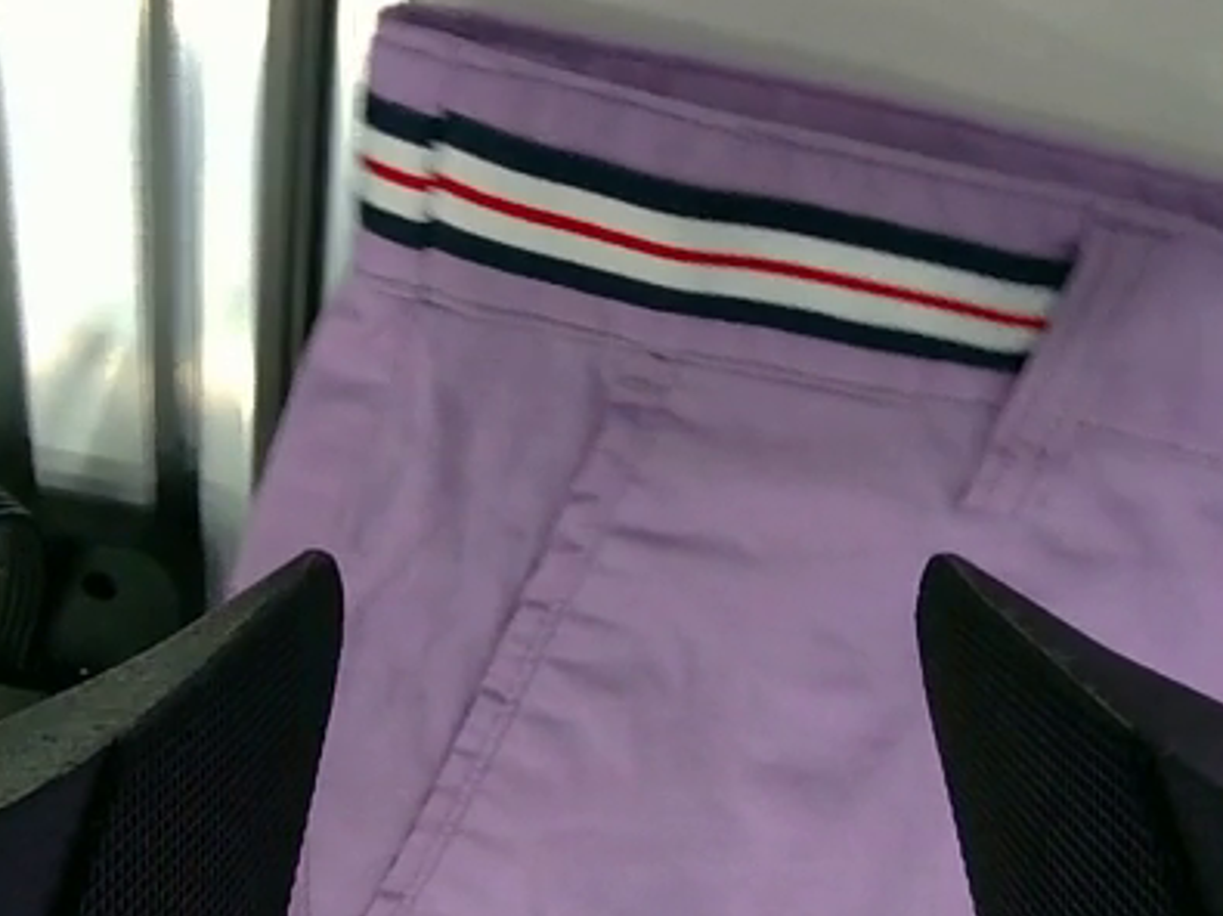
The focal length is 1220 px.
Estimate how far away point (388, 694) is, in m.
0.212
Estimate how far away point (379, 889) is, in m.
0.231
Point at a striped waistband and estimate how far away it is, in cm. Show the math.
Location: (459, 187)
Edges: (368, 168), (1045, 329)
Size in the image = √((1045 - 368)² + (329 - 168)²) = 696 px
True size ≈ 10.0 cm
Depth = focal length × true size / size in the image = 1220 × 10.0 / 696 = 17.5 cm
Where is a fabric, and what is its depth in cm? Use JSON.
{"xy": [695, 348], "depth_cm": 18.2}
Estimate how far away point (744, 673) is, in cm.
20.9
